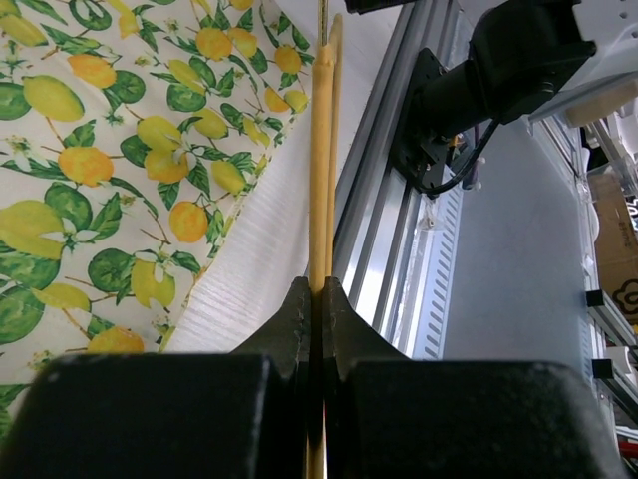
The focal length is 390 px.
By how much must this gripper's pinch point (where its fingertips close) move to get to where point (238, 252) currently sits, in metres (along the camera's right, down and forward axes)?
(-0.045, -0.011, 0.089)

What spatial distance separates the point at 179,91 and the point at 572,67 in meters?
0.303

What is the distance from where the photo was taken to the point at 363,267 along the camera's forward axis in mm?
310

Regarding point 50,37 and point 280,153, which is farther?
point 280,153

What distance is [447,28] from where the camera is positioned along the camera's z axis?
1.832 ft

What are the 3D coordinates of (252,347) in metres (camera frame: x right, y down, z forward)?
(-0.013, 0.023, 0.083)

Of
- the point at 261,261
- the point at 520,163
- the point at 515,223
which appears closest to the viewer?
the point at 261,261

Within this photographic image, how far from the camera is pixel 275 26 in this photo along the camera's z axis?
0.298m

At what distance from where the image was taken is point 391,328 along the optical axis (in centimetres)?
31.1

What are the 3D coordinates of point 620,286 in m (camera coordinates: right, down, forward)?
(0.861, 0.127, 1.061)

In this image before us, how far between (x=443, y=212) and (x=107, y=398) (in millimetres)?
410

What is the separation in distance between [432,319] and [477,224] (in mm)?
167

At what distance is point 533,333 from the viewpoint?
48.9 centimetres

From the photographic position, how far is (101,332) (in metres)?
0.175

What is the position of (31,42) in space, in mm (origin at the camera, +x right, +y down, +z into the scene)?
(-134, -95, 185)

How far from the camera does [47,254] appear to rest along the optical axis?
0.553ft

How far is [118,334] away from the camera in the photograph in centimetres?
17.9

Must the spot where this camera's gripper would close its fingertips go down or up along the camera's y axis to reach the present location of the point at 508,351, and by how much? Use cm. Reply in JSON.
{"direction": "down", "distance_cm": 10.8}

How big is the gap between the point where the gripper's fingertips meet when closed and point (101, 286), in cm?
10.1

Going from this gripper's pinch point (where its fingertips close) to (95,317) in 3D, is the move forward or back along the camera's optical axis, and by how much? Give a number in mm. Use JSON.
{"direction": "forward", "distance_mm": 26}

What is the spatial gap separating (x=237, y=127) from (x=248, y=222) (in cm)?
6.3

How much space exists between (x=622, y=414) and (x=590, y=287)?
0.224 metres

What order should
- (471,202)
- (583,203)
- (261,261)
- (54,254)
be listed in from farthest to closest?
(583,203)
(471,202)
(261,261)
(54,254)

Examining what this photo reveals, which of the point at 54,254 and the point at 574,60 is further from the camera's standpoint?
the point at 574,60

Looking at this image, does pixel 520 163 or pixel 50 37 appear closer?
pixel 50 37

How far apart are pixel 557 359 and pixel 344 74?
0.470m

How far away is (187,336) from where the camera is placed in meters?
0.204
